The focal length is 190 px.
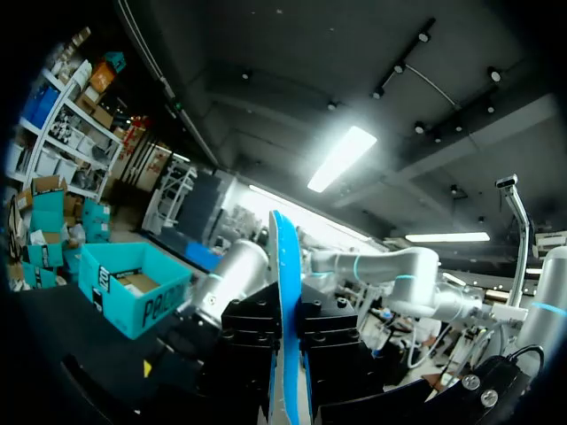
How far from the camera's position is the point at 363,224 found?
4.781 meters

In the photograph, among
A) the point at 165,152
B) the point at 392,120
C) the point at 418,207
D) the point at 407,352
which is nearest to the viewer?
the point at 407,352

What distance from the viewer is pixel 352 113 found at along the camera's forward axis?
6.858ft

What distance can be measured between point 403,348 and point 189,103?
4.943 meters

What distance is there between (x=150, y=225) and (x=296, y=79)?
12.647ft

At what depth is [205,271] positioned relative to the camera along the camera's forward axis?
1448 mm

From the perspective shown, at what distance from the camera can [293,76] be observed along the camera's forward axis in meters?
1.885

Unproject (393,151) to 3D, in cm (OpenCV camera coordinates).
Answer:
(154.0, -97.0, 231.7)

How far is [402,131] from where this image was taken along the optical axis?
6.222ft

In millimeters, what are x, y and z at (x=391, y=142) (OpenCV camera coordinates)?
(1437, -1053, 2198)

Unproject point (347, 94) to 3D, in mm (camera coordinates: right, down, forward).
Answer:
(713, -1495, 1825)

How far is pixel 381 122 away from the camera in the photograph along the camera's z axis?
1971 mm

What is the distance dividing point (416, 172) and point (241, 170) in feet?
13.744

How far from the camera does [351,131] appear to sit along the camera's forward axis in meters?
1.668

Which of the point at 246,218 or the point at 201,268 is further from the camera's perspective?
the point at 246,218

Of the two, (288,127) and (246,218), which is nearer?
(288,127)

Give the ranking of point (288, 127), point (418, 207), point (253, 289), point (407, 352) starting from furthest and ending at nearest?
point (418, 207)
point (288, 127)
point (407, 352)
point (253, 289)

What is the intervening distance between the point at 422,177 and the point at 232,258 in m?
3.192

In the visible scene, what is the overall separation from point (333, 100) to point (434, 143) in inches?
55.19

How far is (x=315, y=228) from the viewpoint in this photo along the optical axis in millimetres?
4964

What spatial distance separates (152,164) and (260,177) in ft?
9.527

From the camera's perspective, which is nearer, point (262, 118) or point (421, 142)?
point (421, 142)

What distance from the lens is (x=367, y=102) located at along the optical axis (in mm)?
1796
